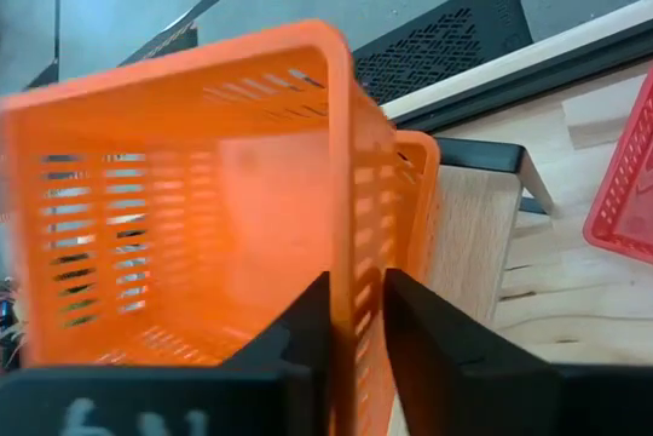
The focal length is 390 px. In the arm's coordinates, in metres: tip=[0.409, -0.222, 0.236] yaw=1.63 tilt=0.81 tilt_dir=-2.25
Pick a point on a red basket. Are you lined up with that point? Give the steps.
Red basket: at (646, 223)
Going straight down, the gripper lands at: (470, 283)
Error right in the picture ≈ 0.075 m
Error up in the picture ≈ 0.040 m
Picture right, in the arm's axes = (cos(yaw), sin(yaw)) = (cos(1.63), sin(1.63)) = (-0.059, 0.998)
Picture up, in the arm's axes = (-sin(yaw), cos(yaw)) = (-0.998, -0.059)
Move = error right × picture right + error up × picture up = 0.075 × (-0.059, 0.998) + 0.040 × (-0.998, -0.059) = (-0.044, 0.072) m
Target = tip + move = (0.409, -0.222) + (-0.044, 0.072) = (0.365, -0.150) m
Distance to move = √((-0.044)² + 0.072²) = 0.084 m
Lined up (within 0.02 m)? 0.084 ≥ 0.02, so no
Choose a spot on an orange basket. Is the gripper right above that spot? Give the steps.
Orange basket: at (211, 179)
Going straight down, the gripper lands at: (470, 283)
Error right in the picture ≈ -0.117 m
Error up in the picture ≈ 0.056 m
Picture right, in the arm's axes = (cos(yaw), sin(yaw)) = (cos(1.63), sin(1.63)) = (-0.059, 0.998)
Picture up, in the arm's axes = (-sin(yaw), cos(yaw)) = (-0.998, -0.059)
Move = error right × picture right + error up × picture up = -0.117 × (-0.059, 0.998) + 0.056 × (-0.998, -0.059) = (-0.049, -0.120) m
Target = tip + move = (0.409, -0.222) + (-0.049, -0.120) = (0.360, -0.342) m
Distance to move = √((-0.049)² + (-0.120)²) = 0.130 m
Lined up (within 0.02 m)? 0.130 ≥ 0.02, so no
